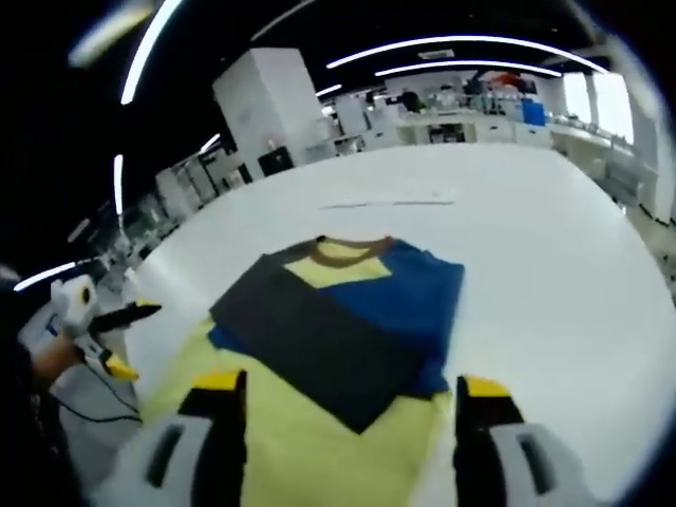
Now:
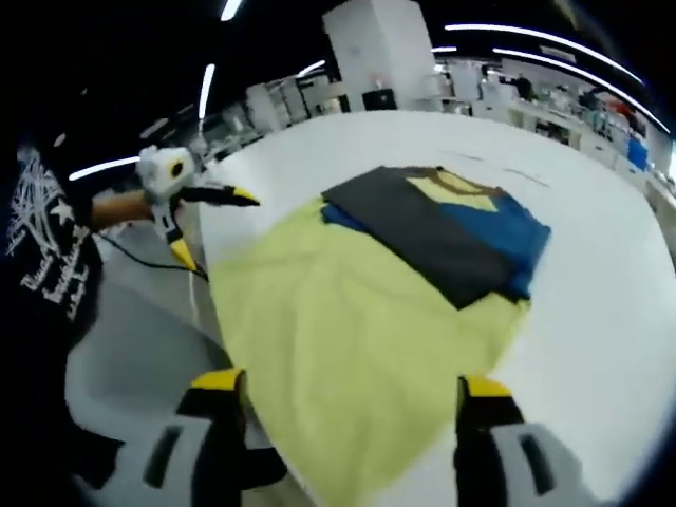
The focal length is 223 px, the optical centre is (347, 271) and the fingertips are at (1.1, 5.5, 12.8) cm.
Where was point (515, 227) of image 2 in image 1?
[416, 287]
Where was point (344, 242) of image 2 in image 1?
[236, 370]
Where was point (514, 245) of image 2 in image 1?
[418, 315]
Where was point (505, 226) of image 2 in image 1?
[402, 291]
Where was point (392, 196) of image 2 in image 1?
[271, 299]
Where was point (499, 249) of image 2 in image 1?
[398, 330]
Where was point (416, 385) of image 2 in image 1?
out of view
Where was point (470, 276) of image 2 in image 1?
[367, 387]
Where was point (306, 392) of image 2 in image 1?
out of view
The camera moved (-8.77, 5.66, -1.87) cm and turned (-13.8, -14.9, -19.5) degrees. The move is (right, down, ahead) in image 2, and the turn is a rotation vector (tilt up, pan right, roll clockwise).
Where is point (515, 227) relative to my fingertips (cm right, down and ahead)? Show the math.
In image 1: (416, 287)
Lens distortion: too large to triangulate
Estimated depth ≈ 22.3 cm
Right of the camera ≈ 21.7 cm
Down from the camera ≈ -5.6 cm
From the fingertips = (right, down, depth) − fingertips = (21.7, -5.6, 22.3) − (1.1, 5.5, 12.8) = (20.6, -11.1, 9.5) cm
If I closed now, would that point be between the fingertips? no
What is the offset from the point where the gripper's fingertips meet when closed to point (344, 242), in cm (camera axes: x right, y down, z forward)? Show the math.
In image 1: (236, 370)
Lens distortion: too large to triangulate
Estimated depth ≈ 28.3 cm
Right of the camera = (x − centre x) × depth ÷ focal length = (344 − 347) × 28.3 ÷ 223 = -0.4 cm
Down from the camera = (y − centre y) × depth ÷ focal length = (242 − 271) × 28.3 ÷ 223 = -3.7 cm
From the fingertips = (right, down, depth) − fingertips = (-0.4, -3.7, 28.3) − (1.1, 5.5, 12.8) = (-1.5, -9.2, 15.5) cm
If I closed now, would that point be between the fingertips? no
